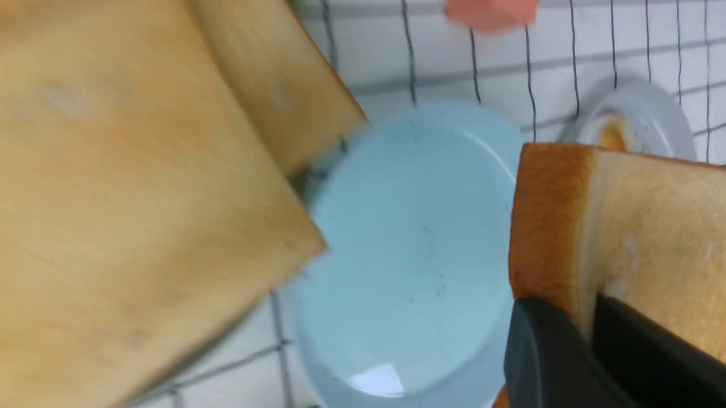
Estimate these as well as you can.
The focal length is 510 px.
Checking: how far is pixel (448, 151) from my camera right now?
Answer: around 30 centimetres
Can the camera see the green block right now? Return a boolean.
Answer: false
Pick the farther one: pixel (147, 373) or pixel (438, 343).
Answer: pixel (438, 343)
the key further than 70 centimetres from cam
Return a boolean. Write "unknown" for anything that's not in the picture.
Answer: unknown
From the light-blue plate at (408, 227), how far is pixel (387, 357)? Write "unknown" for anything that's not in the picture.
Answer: around 7 centimetres
